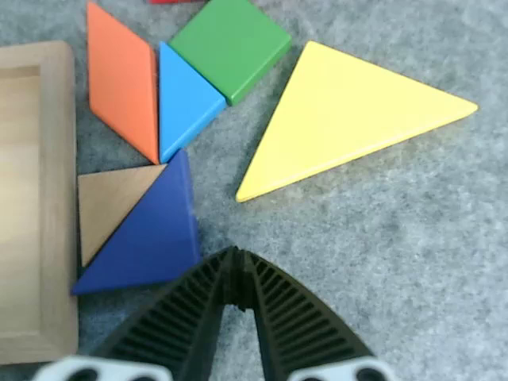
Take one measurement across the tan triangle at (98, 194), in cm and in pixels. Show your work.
Physical size ≈ 2.3 cm
Edges: (78, 178), (126, 216)
Apparent size = sqrt((126 - 78)^2 + (216 - 178)^2) = 61 px
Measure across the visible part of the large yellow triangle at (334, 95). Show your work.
Physical size ≈ 4.8 cm
Edges: (314, 42), (358, 156)
Apparent size = sqrt((358 - 314)^2 + (156 - 42)^2) = 122 px
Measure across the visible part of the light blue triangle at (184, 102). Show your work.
Physical size ≈ 2.4 cm
Edges: (159, 102), (225, 102)
Apparent size = 225 - 159 = 66 px
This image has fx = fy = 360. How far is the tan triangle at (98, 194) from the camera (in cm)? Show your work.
Distance from the camera = focal length * physical size / apparent size = 360 * 2.3 / 61 = 13.6 cm
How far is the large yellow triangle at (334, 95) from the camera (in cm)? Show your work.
Distance from the camera = focal length * physical size / apparent size = 360 * 4.8 / 122 = 14.2 cm
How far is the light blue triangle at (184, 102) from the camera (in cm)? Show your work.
Distance from the camera = focal length * physical size / apparent size = 360 * 2.4 / 66 = 13.1 cm
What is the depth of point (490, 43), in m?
0.144
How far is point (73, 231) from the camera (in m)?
0.134
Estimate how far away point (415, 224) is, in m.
0.134
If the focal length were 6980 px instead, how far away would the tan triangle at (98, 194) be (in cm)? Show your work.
Distance from the camera = focal length * physical size / apparent size = 6980 * 2.3 / 61 = 263.2 cm
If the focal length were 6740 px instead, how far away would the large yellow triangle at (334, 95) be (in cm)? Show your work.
Distance from the camera = focal length * physical size / apparent size = 6740 * 4.8 / 122 = 265.2 cm
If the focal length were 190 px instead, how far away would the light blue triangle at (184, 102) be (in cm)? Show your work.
Distance from the camera = focal length * physical size / apparent size = 190 * 2.4 / 66 = 6.9 cm
